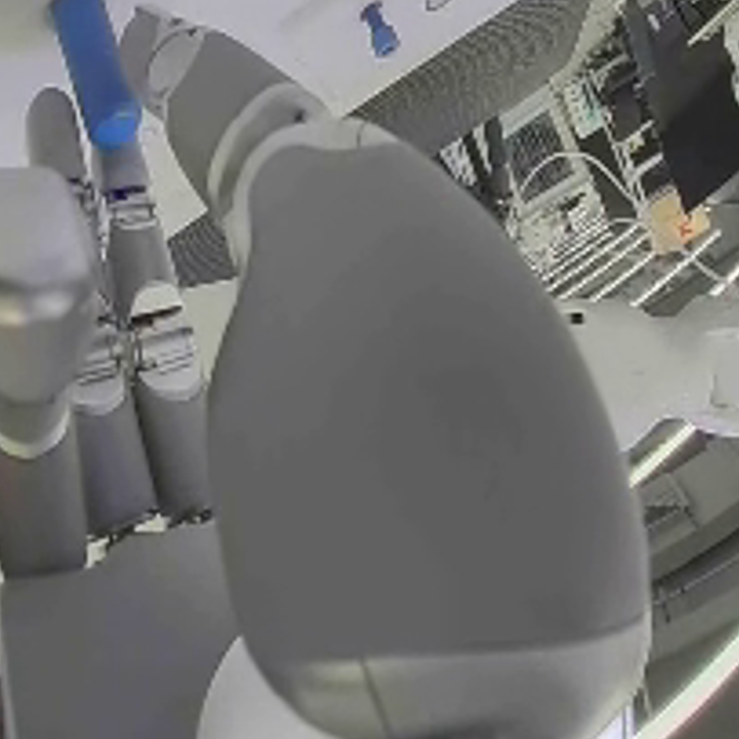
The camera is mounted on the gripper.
Operator: What's the range from the camera to the peg at (92, 67) (m)? A rough figure will do.
Robot: 0.1 m
